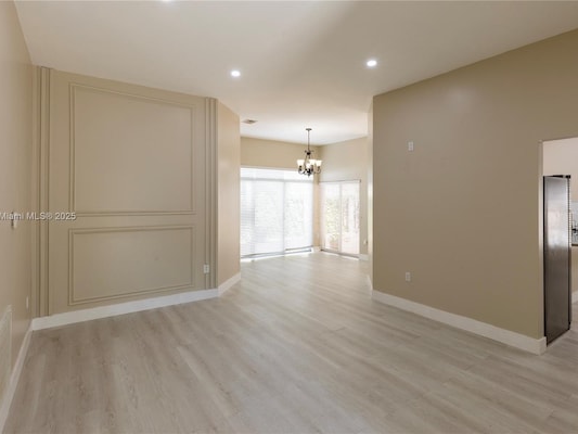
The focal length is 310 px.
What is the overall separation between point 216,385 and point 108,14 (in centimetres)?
312

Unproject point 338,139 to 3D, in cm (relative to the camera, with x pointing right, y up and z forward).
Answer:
(126, 197, 783)

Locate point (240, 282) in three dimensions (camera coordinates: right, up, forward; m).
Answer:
(-0.87, -1.17, 5.46)

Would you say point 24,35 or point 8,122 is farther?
point 24,35

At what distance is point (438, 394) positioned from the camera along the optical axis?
2.29m

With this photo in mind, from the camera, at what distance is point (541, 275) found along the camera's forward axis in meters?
2.98

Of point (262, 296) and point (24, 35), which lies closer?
point (24, 35)

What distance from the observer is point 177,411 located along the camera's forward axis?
6.81ft

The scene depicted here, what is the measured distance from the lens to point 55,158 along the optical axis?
3.52 meters

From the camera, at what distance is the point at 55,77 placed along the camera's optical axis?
350 cm

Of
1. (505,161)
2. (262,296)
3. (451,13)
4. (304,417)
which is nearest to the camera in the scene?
(304,417)

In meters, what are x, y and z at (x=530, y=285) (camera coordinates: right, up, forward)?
(2.34, -0.67, 3.02)

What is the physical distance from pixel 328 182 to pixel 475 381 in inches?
257

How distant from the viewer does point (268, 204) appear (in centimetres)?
786

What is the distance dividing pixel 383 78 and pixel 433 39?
0.94 m

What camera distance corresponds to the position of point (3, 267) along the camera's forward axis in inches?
82.4

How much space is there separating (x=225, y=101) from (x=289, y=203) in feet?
12.9

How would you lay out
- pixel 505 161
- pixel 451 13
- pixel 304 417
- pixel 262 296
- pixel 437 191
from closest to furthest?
pixel 304 417
pixel 451 13
pixel 505 161
pixel 437 191
pixel 262 296

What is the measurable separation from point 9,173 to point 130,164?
1743 millimetres

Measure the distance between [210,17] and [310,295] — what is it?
3.70m

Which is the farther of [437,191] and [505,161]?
[437,191]

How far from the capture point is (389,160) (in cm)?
433

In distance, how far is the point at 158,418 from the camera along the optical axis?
6.60 feet
